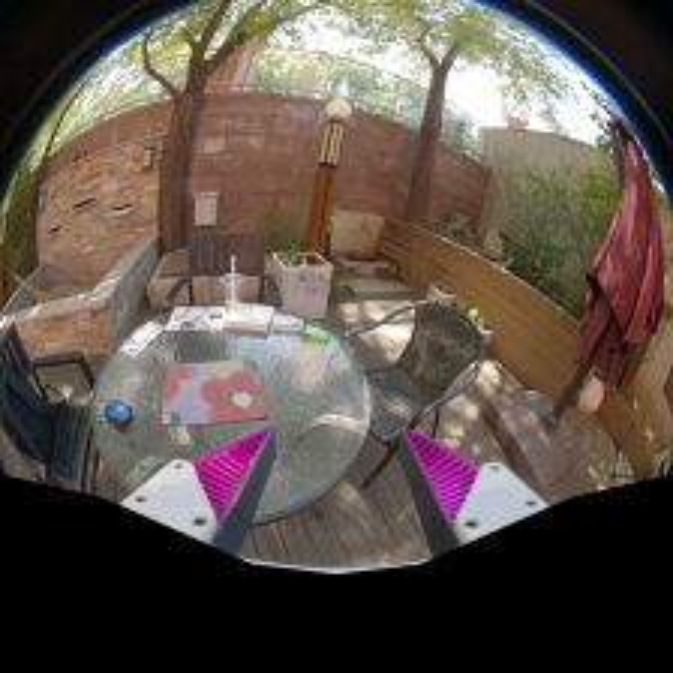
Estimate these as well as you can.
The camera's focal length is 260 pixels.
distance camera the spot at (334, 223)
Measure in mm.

Maybe 3535 millimeters.

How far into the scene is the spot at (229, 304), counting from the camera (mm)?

Looks like 899 millimeters.

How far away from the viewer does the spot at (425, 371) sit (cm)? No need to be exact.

About 124 centimeters from the camera.

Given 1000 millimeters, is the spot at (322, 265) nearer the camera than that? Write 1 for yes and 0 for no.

0

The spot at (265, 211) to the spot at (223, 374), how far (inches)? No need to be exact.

Roughly 127 inches in a straight line.

